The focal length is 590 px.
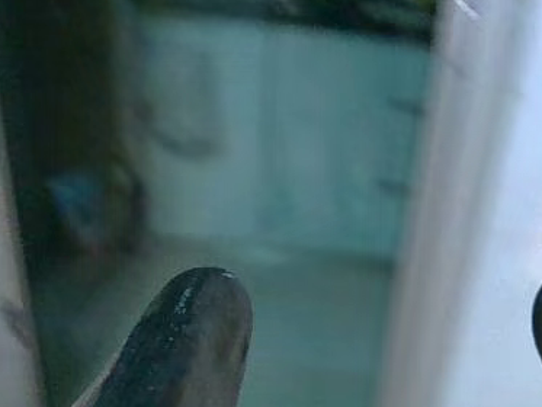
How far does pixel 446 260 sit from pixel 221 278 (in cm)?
78.1

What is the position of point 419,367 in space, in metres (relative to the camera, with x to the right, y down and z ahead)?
(0.236, 0.261, 0.905)

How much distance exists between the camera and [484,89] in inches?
29.29

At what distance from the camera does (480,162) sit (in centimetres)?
74.1

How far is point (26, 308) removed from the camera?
3.479 feet

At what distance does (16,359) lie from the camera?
3.375 ft

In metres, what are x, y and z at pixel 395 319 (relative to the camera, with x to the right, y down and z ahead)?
(0.217, 0.201, 0.996)

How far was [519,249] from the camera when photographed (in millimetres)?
724

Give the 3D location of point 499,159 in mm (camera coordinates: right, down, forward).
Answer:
(279, -55, 698)

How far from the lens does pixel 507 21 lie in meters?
0.682

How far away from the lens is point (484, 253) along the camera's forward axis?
0.738 m

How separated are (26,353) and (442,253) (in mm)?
729

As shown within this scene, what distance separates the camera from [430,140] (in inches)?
33.92

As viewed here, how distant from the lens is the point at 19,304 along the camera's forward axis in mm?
1036
